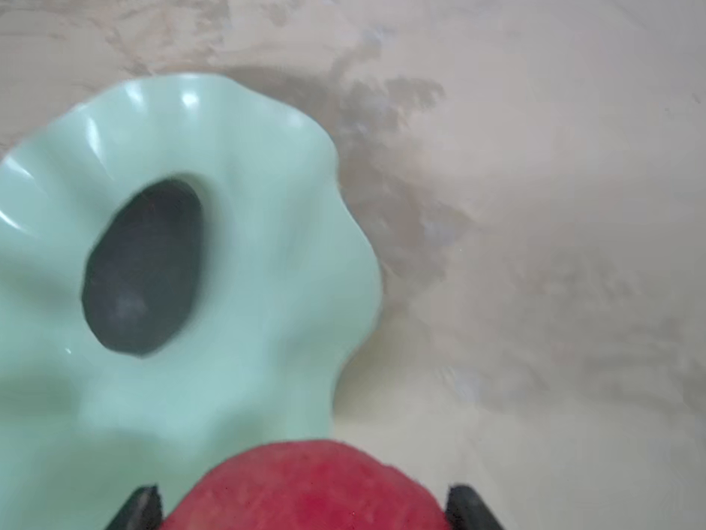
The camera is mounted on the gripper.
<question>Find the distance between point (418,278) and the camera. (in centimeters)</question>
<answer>It's about 27.8 cm away.</answer>
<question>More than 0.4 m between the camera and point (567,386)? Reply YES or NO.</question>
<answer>NO</answer>
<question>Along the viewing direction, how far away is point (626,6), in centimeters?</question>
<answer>The camera is 31.7 cm from point (626,6).</answer>
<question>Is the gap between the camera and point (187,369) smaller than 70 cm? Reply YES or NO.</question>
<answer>YES</answer>
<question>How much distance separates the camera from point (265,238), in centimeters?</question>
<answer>The camera is 28.7 cm from point (265,238).</answer>
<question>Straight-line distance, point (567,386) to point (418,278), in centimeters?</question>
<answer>It comes to 8.4 cm.</answer>
